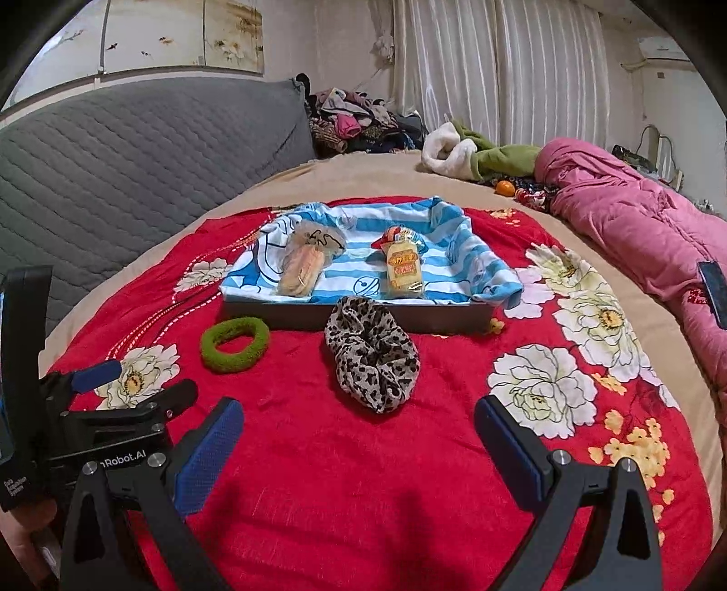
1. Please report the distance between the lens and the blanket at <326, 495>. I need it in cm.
Looks like 15.5 cm.
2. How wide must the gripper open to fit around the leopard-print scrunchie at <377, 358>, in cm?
Around 6.4 cm, I'd say.
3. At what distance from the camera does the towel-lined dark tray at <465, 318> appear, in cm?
27.2 cm.
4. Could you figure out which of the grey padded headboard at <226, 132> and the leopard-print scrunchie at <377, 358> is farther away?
The farther one is the grey padded headboard.
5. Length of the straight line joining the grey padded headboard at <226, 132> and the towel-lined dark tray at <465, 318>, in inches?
The distance is about 44.9 in.
